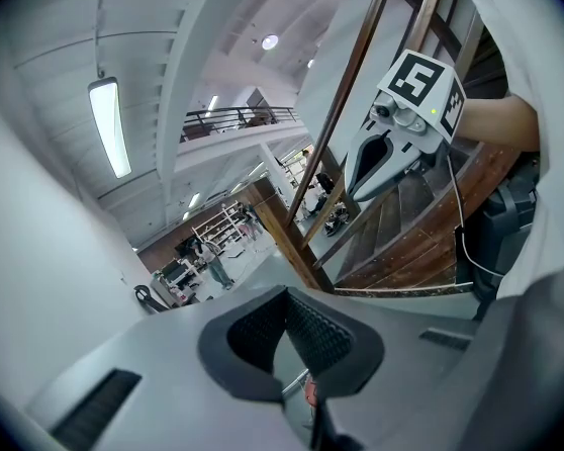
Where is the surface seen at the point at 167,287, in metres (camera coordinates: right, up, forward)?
(-1.956, -1.092, 2.194)

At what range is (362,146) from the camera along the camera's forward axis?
18.1 cm

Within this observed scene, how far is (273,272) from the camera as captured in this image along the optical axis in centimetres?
261.6

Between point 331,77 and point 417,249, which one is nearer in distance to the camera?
point 417,249

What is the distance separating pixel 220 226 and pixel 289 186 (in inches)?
139.65

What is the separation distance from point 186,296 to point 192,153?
2.46 meters

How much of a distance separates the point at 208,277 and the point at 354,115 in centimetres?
635.6

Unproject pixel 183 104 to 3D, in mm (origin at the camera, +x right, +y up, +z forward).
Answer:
(-981, 1167, 1085)

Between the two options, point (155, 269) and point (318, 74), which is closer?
point (318, 74)

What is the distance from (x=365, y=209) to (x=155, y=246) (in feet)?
23.35

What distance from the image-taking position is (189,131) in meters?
2.77

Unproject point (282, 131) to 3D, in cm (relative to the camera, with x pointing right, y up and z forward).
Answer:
(0.7, 295.3, 431.2)

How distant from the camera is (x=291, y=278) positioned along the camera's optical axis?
2137 mm

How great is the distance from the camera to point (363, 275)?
1.10 m

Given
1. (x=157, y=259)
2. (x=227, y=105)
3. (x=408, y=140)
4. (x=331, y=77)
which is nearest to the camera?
(x=408, y=140)

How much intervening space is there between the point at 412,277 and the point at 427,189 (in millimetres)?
651

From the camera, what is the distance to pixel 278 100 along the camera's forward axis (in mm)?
5032

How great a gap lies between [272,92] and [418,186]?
6.60 m

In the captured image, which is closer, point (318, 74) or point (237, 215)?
point (318, 74)

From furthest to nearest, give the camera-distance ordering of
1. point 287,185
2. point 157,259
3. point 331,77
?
point 157,259 > point 287,185 > point 331,77

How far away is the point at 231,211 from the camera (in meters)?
5.81

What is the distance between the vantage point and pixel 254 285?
2.56 m

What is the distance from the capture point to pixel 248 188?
3.461 ft
